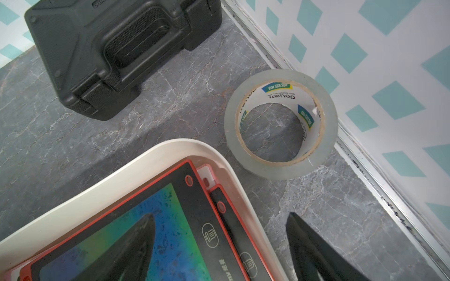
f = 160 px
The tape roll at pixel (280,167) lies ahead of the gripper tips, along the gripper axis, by 5.1 cm.
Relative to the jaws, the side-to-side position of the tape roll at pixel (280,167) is 5.1 cm to the right.
